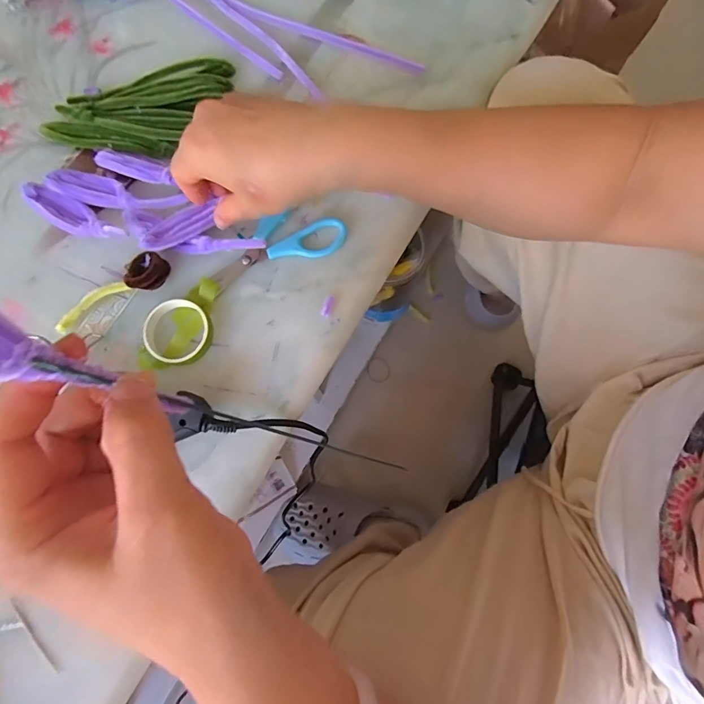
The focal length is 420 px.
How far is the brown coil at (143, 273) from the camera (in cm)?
33.1
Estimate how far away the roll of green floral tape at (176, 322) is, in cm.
32.5
